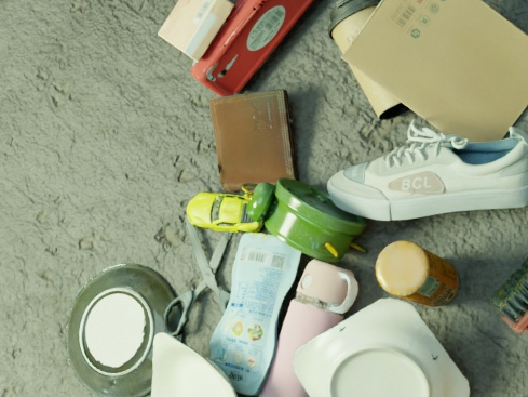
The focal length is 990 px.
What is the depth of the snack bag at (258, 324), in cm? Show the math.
Opposite edges: (278, 238), (234, 388)
Real span ≈ 18.7 cm
Span in pixels = √((278 - 234)² + (388 - 238)²) = 156 px
Depth = focal length × real span / span in pixels = 990 × 18.7 / 156 = 118.7 cm
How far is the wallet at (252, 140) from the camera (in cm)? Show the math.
Opposite edges: (247, 93), (259, 183)
Real span ≈ 11.4 cm
Span in pixels = √((259 - 247)² + (183 - 93)²) = 91 px
Depth = focal length × real span / span in pixels = 990 × 11.4 / 91 = 124.0 cm
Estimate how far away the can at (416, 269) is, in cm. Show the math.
Opposite edges: (376, 260), (458, 288)
Real span ≈ 9.5 cm
Span in pixels = √((458 - 376)² + (288 - 260)²) = 87 px
Depth = focal length × real span / span in pixels = 990 × 9.5 / 87 = 108.1 cm
